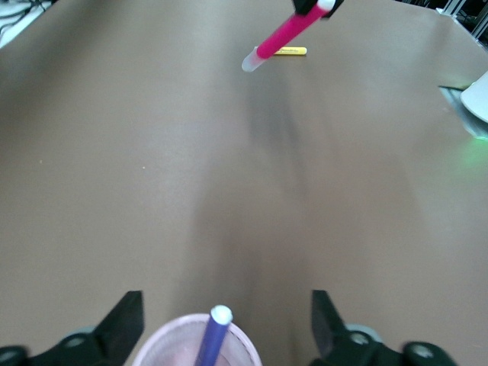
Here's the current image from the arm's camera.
alignment offset from the gripper axis to the holder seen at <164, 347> (m; positive means right and up): (-0.052, -0.065)
the purple pen seen at <214, 338> up/down offset (gripper frame) (m; count up as positive): -0.029
the holder forward offset from the fingertips along the gripper's pointing direction (m): 0.053
Vertical fingertip aim correction toward the magenta pen seen at <284, 36> (wrist cam): up
the magenta pen seen at <284, 36> left/right of gripper: right
